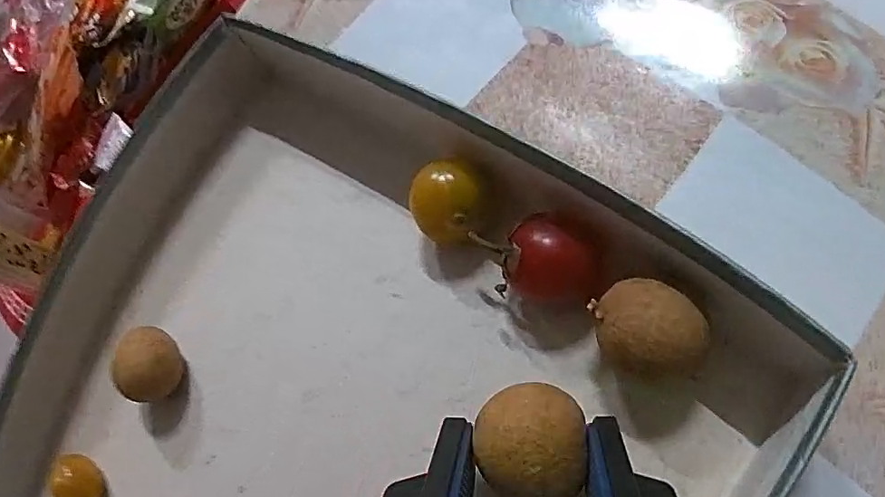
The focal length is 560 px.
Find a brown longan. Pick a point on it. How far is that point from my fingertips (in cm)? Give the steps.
Where the fingertips would meet: at (531, 449), depth ~ 12.9 cm
Brown longan: at (530, 444), depth ~ 10.8 cm
Forward = object depth - fingertip depth = 10.8 - 12.9 = -2.1 cm
Right of the fingertips ~ 0.0 cm
Down from the fingertips ~ -0.7 cm
Total distance = sqrt(forward**2 + right**2 + down**2) = sqrt((-2.1)**2 + 0.0**2 + (-0.7)**2) = 2.2 cm
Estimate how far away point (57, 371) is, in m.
0.156
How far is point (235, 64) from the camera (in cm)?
16.5
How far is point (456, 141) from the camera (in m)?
0.134
